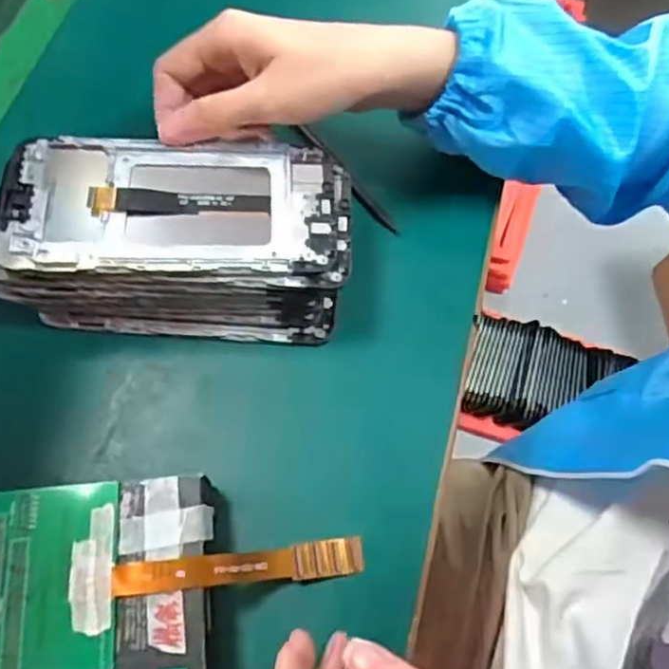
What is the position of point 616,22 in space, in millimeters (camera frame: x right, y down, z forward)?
(659, -730, 1544)

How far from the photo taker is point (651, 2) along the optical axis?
1.542m

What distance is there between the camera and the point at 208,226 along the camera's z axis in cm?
33.4

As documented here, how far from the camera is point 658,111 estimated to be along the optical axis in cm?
37.4

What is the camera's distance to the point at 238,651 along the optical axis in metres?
0.317

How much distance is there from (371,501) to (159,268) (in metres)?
0.164

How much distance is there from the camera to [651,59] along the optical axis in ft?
1.165

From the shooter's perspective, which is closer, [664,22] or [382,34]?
[382,34]

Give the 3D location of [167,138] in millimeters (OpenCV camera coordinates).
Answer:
(-85, -99, 338)

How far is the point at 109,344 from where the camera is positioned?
0.364 metres

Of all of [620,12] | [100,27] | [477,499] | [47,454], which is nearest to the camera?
[47,454]

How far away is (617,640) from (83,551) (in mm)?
305

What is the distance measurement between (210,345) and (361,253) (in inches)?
3.94

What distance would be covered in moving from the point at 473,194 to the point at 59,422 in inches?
10.34

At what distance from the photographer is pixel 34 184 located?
0.327 m

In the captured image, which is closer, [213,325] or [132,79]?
[213,325]

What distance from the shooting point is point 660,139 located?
37.4 centimetres

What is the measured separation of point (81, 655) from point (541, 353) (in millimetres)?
928

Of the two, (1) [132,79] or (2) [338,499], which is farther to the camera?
(1) [132,79]

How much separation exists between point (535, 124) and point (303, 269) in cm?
13.9

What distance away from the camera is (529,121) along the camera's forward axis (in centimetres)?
33.7

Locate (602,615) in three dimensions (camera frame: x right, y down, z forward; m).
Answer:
(0.158, 0.165, 0.412)

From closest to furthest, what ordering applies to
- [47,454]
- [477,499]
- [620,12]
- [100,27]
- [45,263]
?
[45,263] → [47,454] → [477,499] → [100,27] → [620,12]
